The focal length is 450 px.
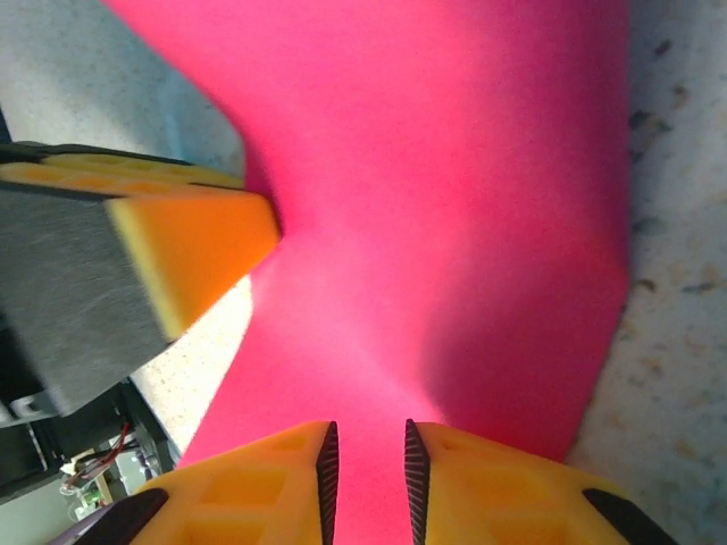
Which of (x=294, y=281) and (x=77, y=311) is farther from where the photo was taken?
(x=294, y=281)

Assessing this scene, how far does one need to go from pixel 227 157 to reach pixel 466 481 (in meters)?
0.113

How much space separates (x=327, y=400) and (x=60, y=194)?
0.082m

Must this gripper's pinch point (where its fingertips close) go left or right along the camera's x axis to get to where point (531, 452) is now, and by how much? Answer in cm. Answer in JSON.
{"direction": "right", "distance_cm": 2.8}

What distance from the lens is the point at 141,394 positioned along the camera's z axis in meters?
0.401

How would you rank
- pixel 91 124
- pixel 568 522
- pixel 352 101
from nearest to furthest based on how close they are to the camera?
pixel 568 522 < pixel 352 101 < pixel 91 124

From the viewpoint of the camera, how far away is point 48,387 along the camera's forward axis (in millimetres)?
105

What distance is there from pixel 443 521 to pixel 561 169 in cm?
4.9

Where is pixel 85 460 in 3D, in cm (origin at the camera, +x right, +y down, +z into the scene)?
(-25.2, 16.6, 39.7)

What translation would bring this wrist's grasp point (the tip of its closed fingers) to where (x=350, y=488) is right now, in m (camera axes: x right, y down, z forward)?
(-0.006, 0.025, 0.031)

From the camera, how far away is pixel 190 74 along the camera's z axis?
0.134 metres

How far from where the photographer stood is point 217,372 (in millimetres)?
212

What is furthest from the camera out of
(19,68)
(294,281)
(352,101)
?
(19,68)

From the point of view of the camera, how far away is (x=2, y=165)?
10.2cm

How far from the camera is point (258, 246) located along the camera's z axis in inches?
4.59

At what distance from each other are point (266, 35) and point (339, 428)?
0.326 feet

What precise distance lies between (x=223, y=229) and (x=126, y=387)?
14.74 inches

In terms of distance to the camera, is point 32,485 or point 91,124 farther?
point 32,485

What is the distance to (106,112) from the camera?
0.216m

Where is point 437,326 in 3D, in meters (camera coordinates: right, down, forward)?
(0.014, 0.010, 0.087)

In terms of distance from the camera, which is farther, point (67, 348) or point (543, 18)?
point (67, 348)

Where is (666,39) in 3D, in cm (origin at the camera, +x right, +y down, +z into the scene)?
(3.4, -2.7, 5.0)

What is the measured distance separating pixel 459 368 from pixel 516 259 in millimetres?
26

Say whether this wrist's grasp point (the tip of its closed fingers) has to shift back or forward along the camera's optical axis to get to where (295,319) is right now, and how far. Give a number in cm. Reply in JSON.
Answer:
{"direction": "forward", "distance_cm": 3.9}

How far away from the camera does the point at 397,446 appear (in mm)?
106

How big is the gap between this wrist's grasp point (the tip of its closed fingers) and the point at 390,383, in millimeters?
15

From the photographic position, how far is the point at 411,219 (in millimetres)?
85
